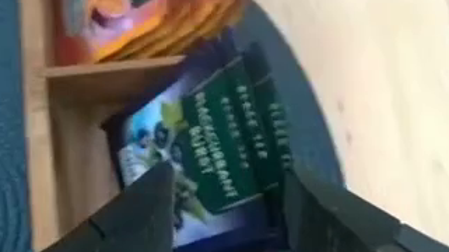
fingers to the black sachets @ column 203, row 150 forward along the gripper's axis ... 4.4 centimeters.
